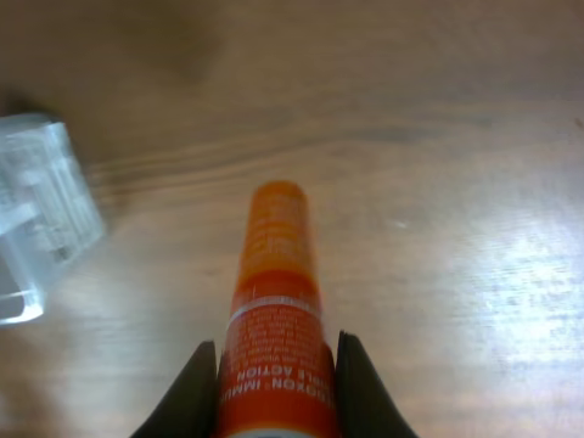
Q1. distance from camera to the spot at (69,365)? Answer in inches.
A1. The camera is 15.4in from the spot at (69,365).

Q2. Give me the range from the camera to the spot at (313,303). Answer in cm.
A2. 10.0cm from the camera.

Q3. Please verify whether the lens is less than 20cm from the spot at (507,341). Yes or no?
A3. no

